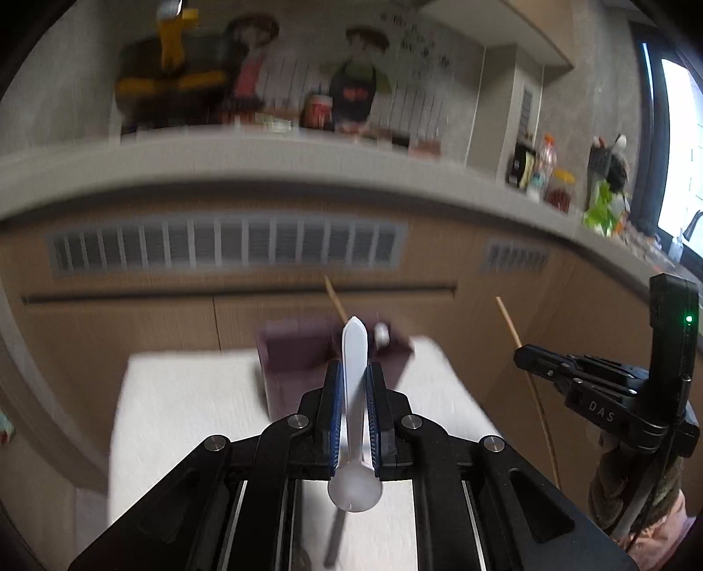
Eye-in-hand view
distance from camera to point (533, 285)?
About 63.4 cm
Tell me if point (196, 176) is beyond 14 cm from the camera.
Yep
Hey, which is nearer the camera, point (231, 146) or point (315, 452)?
Point (315, 452)
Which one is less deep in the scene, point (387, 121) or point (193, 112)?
Point (193, 112)
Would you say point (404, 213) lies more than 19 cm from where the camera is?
Yep
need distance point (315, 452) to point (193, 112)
About 59.6 cm
